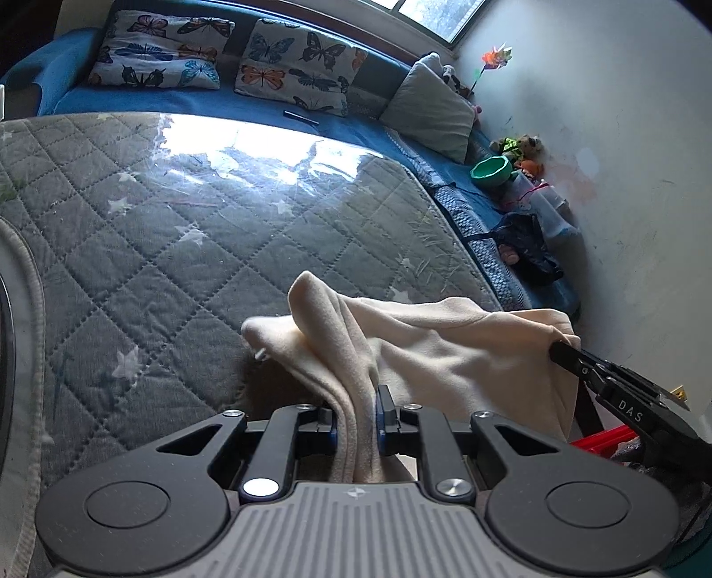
Prompt: Does the quilted grey table at (178, 231) fall at a range of less than 0.37m from the camera?
Response: yes

Prompt: What is the direct line distance between the spot at (160, 255) and the spot at (581, 234)? [metres]
Response: 1.972m

Prompt: Based on this photo, what's the distance between the green bowl at (492, 171) and the cream fleece garment at (427, 338)? [metres]
Response: 1.879m

Prompt: Need depth of the spot at (221, 426) from the camera. [metres]
Response: 0.085m

